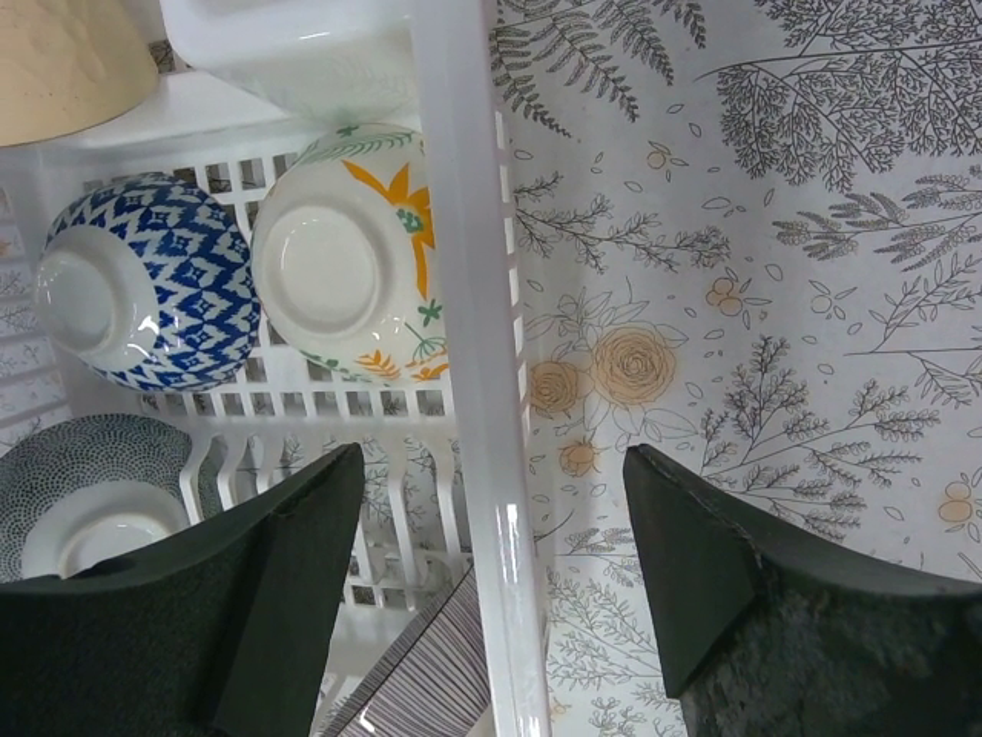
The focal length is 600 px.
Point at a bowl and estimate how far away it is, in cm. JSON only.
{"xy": [144, 292], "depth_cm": 27.5}
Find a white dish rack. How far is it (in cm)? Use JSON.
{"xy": [206, 131], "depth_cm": 27.5}
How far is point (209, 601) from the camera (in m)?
0.072
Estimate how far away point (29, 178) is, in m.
0.318
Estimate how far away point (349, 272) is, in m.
0.241
